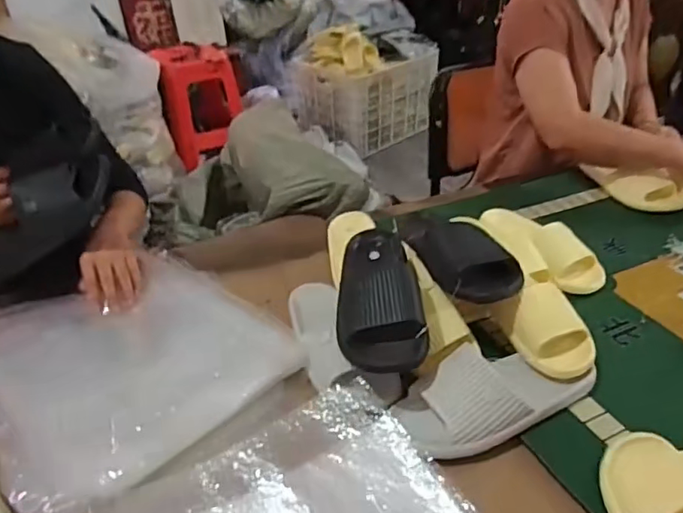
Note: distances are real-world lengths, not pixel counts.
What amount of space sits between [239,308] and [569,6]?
3.010 ft

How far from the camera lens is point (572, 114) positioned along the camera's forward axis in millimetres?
1142

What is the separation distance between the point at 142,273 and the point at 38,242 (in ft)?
0.468

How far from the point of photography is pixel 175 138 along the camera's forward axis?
2627 millimetres

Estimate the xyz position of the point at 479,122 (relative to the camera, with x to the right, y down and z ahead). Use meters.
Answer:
(0.369, -0.349, 1.523)

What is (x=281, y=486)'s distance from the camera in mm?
572

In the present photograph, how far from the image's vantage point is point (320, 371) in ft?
2.324

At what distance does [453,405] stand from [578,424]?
0.533ft

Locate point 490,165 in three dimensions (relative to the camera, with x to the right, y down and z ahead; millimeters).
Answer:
(358, -211, 1356)

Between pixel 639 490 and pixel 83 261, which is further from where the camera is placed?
pixel 83 261

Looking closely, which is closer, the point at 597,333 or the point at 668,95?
the point at 597,333

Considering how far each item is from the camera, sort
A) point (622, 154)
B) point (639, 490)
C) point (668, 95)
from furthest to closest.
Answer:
1. point (668, 95)
2. point (622, 154)
3. point (639, 490)

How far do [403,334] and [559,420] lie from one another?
223 mm

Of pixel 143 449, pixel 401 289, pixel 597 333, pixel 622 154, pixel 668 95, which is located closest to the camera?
pixel 143 449

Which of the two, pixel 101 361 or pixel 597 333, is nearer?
pixel 101 361

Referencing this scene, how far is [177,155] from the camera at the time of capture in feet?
8.638

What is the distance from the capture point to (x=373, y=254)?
0.809 meters

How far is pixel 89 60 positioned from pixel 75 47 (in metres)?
0.062

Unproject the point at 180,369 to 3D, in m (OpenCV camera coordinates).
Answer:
(-0.196, 0.141, 0.687)

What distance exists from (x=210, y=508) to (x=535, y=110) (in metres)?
1.010

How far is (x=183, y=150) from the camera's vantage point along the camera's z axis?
2654 mm

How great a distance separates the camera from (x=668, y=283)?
0.888 metres

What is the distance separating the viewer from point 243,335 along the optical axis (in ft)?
2.396
